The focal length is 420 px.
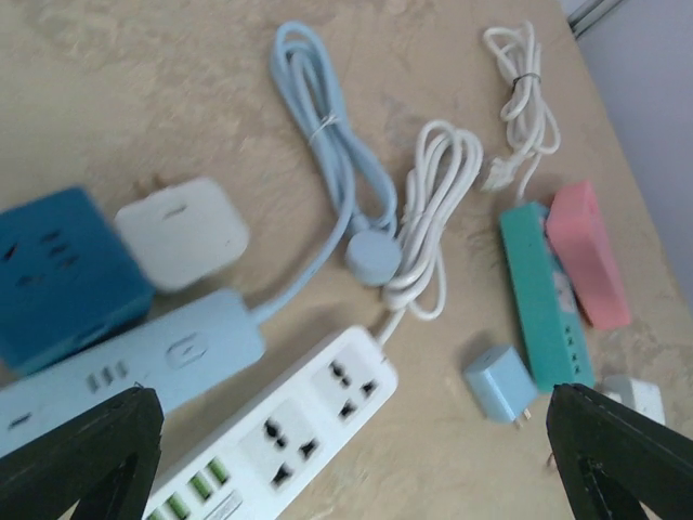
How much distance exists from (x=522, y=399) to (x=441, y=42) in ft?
1.197

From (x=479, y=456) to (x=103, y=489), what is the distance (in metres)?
0.285

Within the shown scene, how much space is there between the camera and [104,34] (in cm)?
27.7

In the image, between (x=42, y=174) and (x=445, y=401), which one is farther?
(x=445, y=401)

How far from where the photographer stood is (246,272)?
270 mm

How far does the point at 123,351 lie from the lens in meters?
0.200

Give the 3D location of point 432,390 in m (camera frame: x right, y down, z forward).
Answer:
(0.061, 0.093, 0.306)

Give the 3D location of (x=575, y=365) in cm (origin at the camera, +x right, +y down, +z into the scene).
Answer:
(18.2, 8.3, 33.5)

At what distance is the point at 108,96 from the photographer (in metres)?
0.265

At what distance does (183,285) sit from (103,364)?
2.25 inches

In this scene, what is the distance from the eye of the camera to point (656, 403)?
1.238 feet

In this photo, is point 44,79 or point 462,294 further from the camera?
point 462,294

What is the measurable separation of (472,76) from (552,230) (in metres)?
0.203

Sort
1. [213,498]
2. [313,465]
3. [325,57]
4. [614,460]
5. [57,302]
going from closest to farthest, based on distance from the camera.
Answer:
[614,460], [57,302], [213,498], [313,465], [325,57]

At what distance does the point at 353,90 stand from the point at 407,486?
31.1 centimetres

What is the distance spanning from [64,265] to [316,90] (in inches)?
9.10

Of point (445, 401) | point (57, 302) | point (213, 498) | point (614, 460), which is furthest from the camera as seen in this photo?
point (445, 401)

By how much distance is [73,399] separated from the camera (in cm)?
18.5

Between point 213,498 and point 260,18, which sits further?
point 260,18

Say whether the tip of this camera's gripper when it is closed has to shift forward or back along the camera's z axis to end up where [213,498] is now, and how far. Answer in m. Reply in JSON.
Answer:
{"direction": "forward", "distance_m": 0.101}

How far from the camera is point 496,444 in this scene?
31.7cm

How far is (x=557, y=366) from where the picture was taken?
33.8 cm

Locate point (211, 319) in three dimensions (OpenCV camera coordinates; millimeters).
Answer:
(-72, 31, 224)

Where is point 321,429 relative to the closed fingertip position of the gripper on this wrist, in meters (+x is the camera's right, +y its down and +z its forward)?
(-0.016, 0.058, 0.134)

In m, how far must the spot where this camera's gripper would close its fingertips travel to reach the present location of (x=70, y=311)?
0.136

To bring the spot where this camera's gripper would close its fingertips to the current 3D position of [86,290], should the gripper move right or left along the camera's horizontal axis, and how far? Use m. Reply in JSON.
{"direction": "left", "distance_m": 0.110}

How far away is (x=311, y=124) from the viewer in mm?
307
